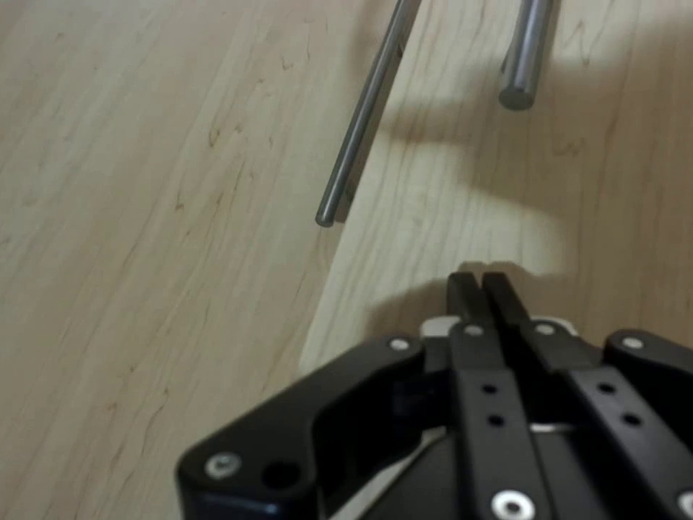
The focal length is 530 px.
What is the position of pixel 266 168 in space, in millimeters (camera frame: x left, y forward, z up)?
(59, 398, 68)

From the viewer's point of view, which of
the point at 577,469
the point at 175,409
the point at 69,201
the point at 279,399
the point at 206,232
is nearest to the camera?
the point at 577,469

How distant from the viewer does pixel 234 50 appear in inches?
18.61

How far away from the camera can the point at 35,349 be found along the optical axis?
38.8 cm

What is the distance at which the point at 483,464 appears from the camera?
2.96 inches

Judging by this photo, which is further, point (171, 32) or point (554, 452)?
point (171, 32)

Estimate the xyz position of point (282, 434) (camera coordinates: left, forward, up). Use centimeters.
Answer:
(1.1, 9.5, -3.1)

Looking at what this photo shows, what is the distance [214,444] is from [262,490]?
0.041ft

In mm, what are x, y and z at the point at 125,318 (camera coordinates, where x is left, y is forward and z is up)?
(151, 376, -41)

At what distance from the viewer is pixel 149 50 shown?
508 mm

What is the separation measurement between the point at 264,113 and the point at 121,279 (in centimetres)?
16.5

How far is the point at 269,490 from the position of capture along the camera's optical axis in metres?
0.087

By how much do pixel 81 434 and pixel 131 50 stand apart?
35.3 cm

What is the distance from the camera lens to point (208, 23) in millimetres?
501

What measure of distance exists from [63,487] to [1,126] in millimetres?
360

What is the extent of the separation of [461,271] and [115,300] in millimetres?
291

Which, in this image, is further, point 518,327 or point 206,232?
point 206,232

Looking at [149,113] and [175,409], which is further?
[149,113]

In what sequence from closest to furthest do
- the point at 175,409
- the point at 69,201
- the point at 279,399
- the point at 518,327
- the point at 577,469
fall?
the point at 577,469
the point at 279,399
the point at 518,327
the point at 175,409
the point at 69,201

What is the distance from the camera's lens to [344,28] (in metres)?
0.442

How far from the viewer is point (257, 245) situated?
1.214ft

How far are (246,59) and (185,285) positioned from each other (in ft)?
0.690

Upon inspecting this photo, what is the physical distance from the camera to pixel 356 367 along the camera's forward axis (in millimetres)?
114
